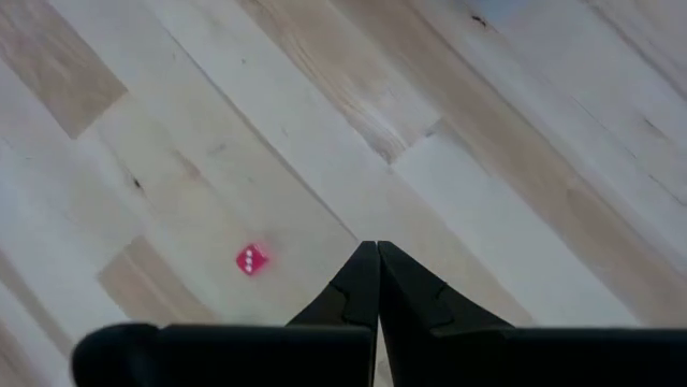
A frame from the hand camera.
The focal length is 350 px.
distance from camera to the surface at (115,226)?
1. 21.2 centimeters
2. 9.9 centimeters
1. 21.2 centimeters
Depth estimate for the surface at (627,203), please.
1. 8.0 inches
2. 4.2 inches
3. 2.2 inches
1. 8.0 inches
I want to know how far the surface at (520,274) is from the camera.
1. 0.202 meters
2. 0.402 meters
1. 0.202 meters
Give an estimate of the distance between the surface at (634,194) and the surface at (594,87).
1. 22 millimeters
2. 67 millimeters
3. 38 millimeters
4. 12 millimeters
2. 67 millimeters
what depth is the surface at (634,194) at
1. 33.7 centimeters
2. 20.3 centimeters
2. 20.3 centimeters
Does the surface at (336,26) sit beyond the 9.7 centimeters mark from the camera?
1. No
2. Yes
2. Yes
